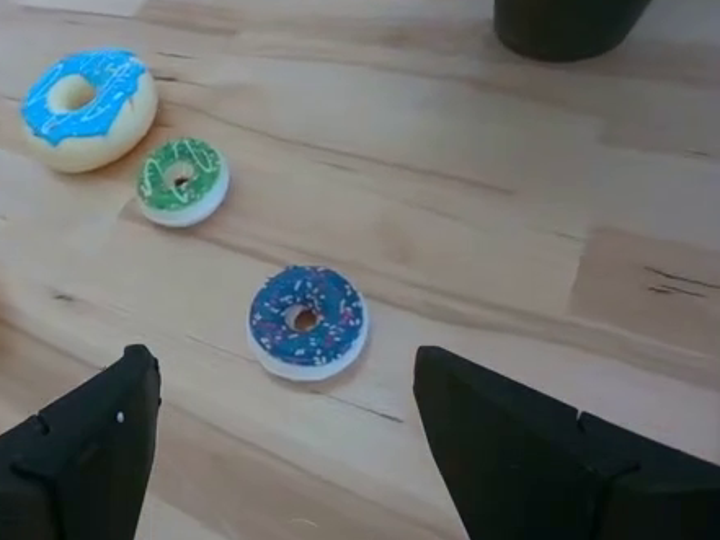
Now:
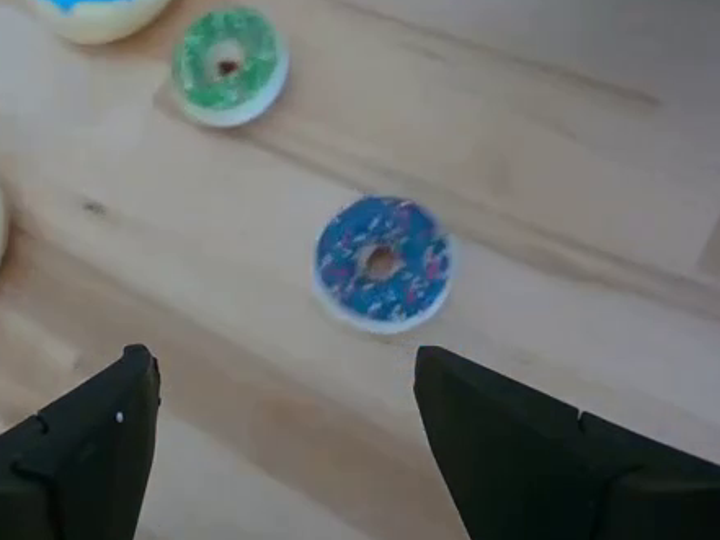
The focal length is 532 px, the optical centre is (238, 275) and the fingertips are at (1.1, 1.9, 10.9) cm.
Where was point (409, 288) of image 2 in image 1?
[327, 335]
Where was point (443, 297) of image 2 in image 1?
[359, 345]
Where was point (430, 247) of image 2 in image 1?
[343, 300]
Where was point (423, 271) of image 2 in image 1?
[338, 320]
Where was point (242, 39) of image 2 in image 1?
[192, 159]
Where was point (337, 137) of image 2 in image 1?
[269, 230]
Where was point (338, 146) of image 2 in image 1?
[270, 236]
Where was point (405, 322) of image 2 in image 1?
[327, 366]
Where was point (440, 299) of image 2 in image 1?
[356, 346]
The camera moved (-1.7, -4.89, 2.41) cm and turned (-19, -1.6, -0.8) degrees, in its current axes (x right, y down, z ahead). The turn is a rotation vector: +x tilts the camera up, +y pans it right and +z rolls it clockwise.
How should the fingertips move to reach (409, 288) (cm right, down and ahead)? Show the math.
Same point in image 1: (327, 335)
Lens distortion: small
With the camera's turn undone = (327, 335) rotated by (19, 1.6, 0.8) degrees = (345, 158)
Shift in y = 158 - 288 = -130 px
Pixels from centre = 158 - 275 = -117 px
Depth = (focal length * move down - pixels from centre * move ahead) / shift = (532 * (-4.89) - (-117) * 2.41) / (-130) = (-2601.48 - (-281.97)) / (-130) = -2319.51 / (-130) = 17.8 cm
Right of the camera = (x - centre x) * depth / focal length = (409 - 238) * 17.8 / 532 = 5.7 cm
Down from the camera = (y - centre y) * depth / focal length = (288 - 275) * 17.8 / 532 = 0.4 cm
Offset = (right, down, depth) - fingertips = (5.7, 0.4, 17.8) - (1.1, 1.9, 10.9) = (4.6, -1.5, 6.9) cm
Would closing now pinch that exact spot? no
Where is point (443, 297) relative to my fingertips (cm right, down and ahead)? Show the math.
Same point in image 1: (359, 345)
Lens distortion: small
With the camera's turn undone = (359, 345) rotated by (19, 1.6, 0.8) degrees = (377, 168)
Shift in y = 168 - 297 = -129 px
Pixels from centre = 168 - 275 = -107 px
Depth = (focal length * move down - pixels from centre * move ahead) / shift = (532 * (-4.89) - (-107) * 2.41) / (-129) = (-2601.48 - (-257.87)) / (-129) = -2343.61 / (-129) = 18.2 cm
Right of the camera = (x - centre x) * depth / focal length = (443 - 238) * 18.2 / 532 = 7.0 cm
Down from the camera = (y - centre y) * depth / focal length = (297 - 275) * 18.2 / 532 = 0.8 cm
Offset = (right, down, depth) - fingertips = (7.0, 0.8, 18.2) - (1.1, 1.9, 10.9) = (5.9, -1.1, 7.3) cm
Would closing now pinch that exact spot? no
